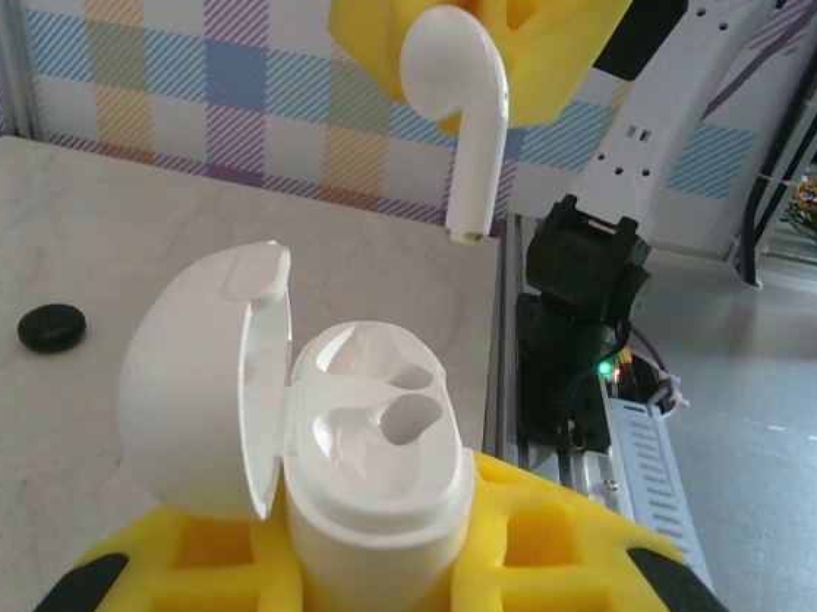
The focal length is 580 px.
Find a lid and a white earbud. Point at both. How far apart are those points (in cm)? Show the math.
Lid: pixel (207, 363), depth ≈ 5.8 cm
White earbud: pixel (451, 60), depth ≈ 7.9 cm
Gap in the image plane ≈ 4.7 cm
Depth gap = 7.9 - 5.8 = 2.1 cm
Total distance = √(gap in the image plane² + depth gap²) = √(4.7² + 2.1²) = 5.1 cm
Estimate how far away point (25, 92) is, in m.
0.84
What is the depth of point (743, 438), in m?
0.47
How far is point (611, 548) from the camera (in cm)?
6.1
